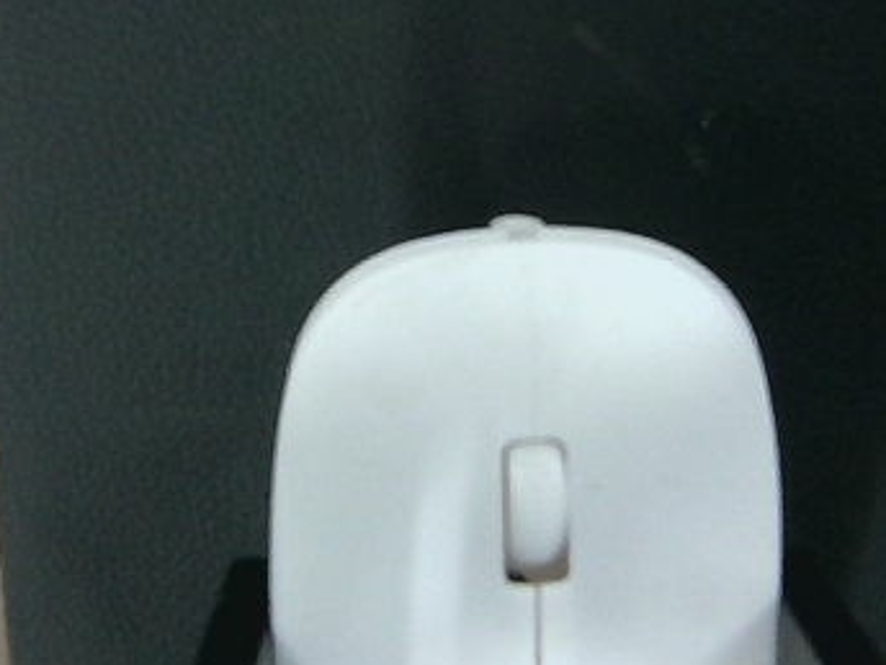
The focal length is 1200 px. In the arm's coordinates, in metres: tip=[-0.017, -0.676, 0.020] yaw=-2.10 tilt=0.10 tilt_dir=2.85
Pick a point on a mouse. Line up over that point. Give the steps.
Mouse: at (529, 506)
Spot straight below the gripper: (515, 614)
Error right in the picture ~ -0.001 m
Error up in the picture ~ 0.027 m
Picture right, in the arm's axes = (cos(yaw), sin(yaw)) = (cos(-2.10), sin(-2.10)) = (-0.505, -0.863)
Picture up, in the arm's axes = (-sin(yaw), cos(yaw)) = (0.863, -0.505)
Move = error right * picture right + error up * picture up = -0.001 * (-0.505, -0.863) + 0.027 * (0.863, -0.505) = (0.024, -0.013) m
Goal = tip + move = (-0.017, -0.676) + (0.024, -0.013) = (0.007, -0.689) m
Distance to move = sqrt(0.024**2 + (-0.013)**2) = 0.027 m
Lined up before the move (within 0.02 m)? 0.027 >= 0.02, so no
